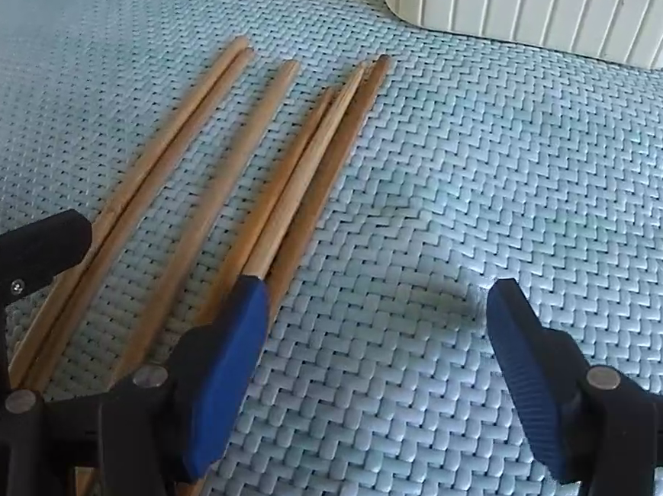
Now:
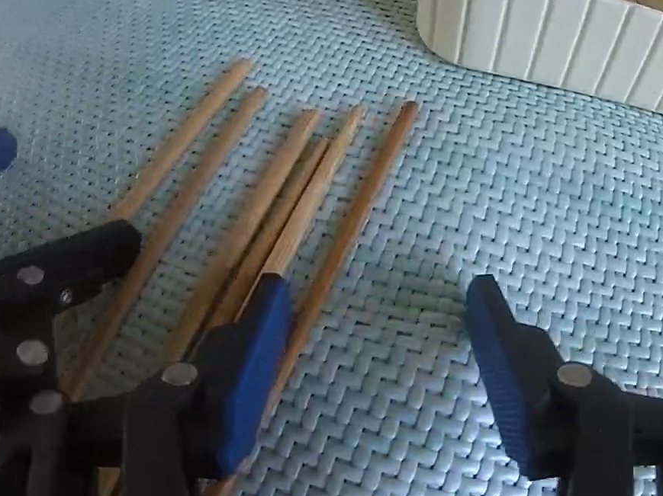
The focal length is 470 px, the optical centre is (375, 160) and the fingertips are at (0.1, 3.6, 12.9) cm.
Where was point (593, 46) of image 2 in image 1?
[535, 1]
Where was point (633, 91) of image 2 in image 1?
[576, 40]
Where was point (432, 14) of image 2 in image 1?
out of view
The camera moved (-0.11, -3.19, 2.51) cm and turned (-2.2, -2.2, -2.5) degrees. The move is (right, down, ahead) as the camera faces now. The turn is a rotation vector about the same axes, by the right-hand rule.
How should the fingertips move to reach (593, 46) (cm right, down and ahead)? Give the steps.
In image 1: (535, 1)
Lens distortion: too large to triangulate
Estimated depth ≈ 16.3 cm
Right of the camera ≈ 8.4 cm
Down from the camera ≈ -4.4 cm
From the fingertips = (right, down, depth) − fingertips = (8.4, -4.4, 16.3) − (0.1, 3.6, 12.9) = (8.3, -8.0, 3.4) cm
Between the fingers? no
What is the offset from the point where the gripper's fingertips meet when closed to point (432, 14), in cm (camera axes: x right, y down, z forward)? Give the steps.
In image 1: out of view, so can't triangulate
Estimated depth ≈ 18.3 cm
Right of the camera ≈ 2.3 cm
Down from the camera ≈ -6.0 cm
From the fingertips = (right, down, depth) − fingertips = (2.3, -6.0, 18.3) − (0.1, 3.6, 12.9) = (2.2, -9.6, 5.4) cm
Between the fingers? no
